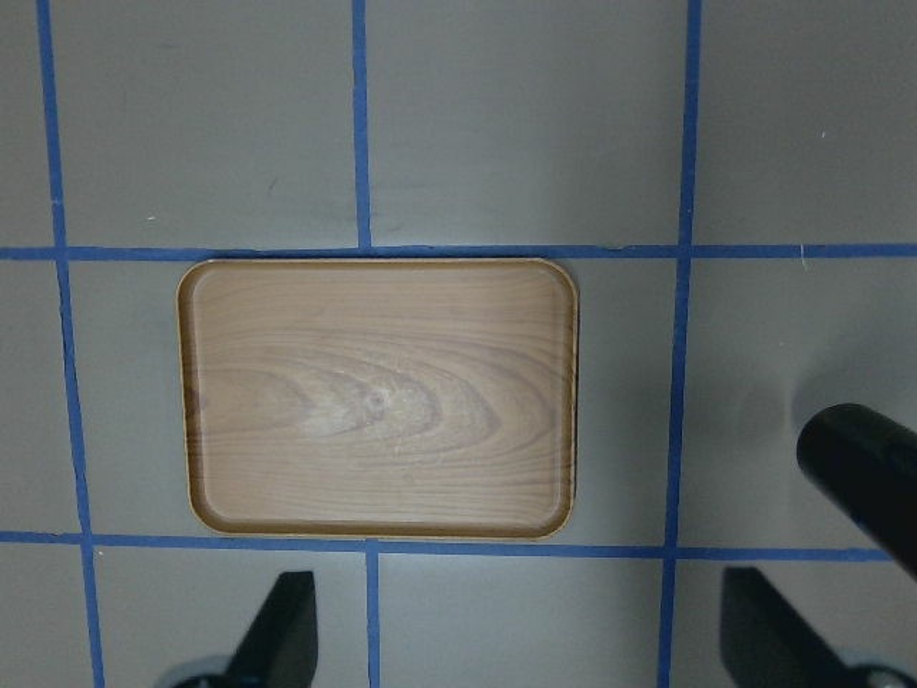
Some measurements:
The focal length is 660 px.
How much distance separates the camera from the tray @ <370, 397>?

529 mm

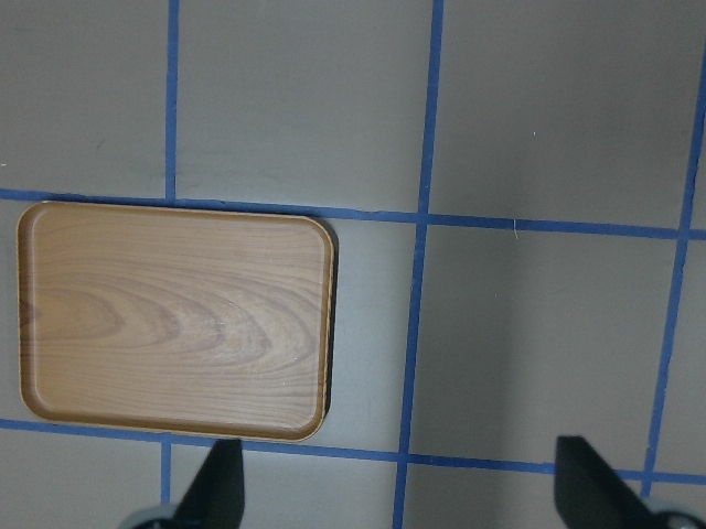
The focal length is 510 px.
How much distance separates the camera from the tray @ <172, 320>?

507 mm

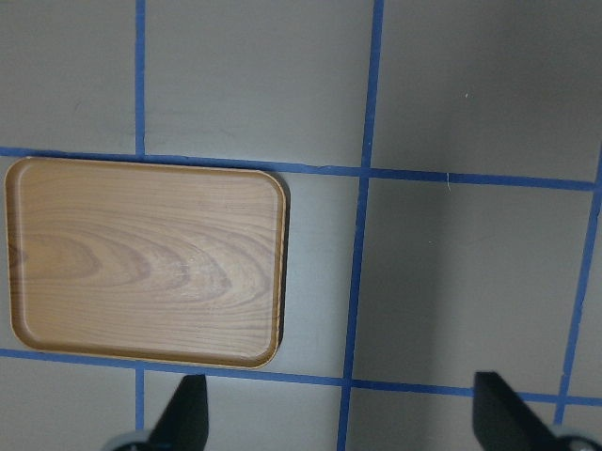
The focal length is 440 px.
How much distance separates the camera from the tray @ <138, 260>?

490 mm

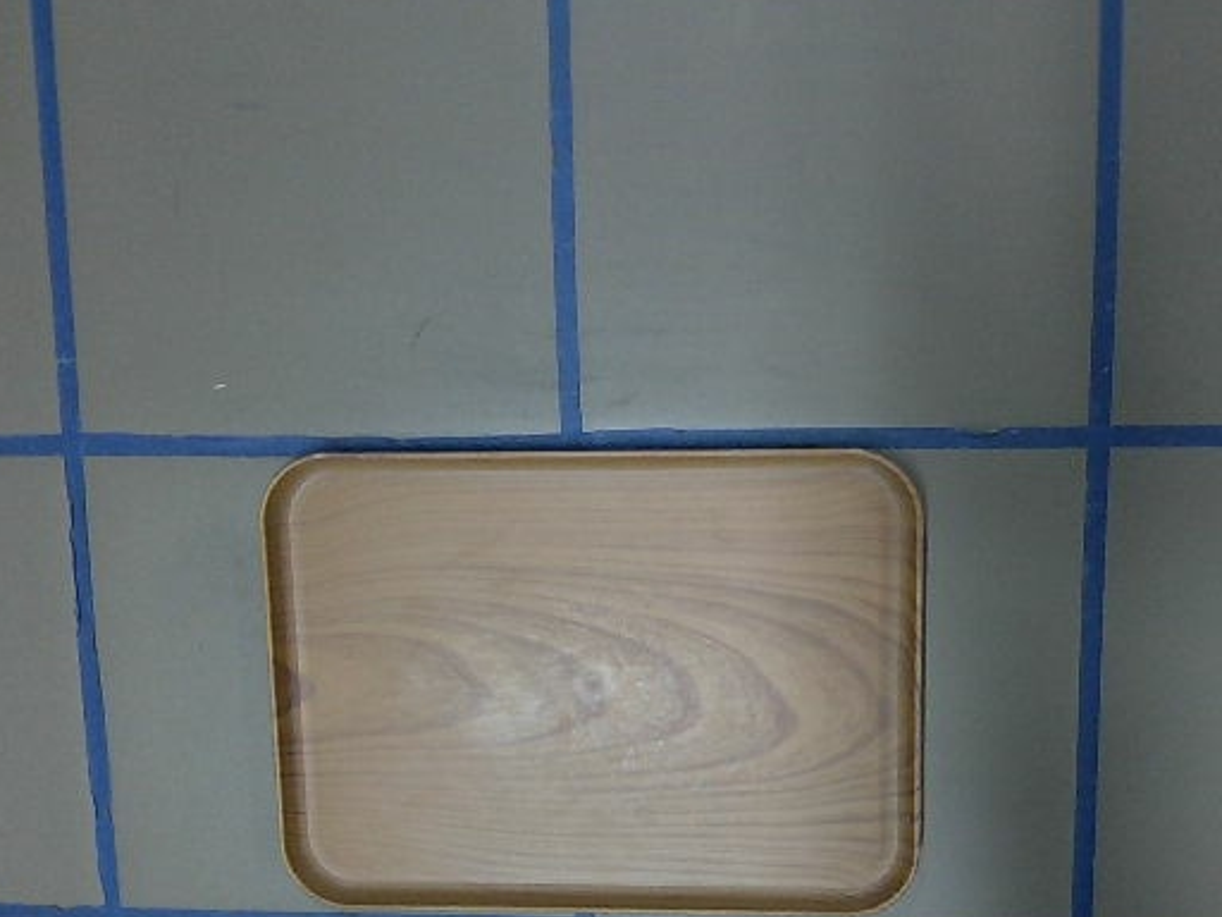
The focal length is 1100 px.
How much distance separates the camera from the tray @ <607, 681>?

532 mm

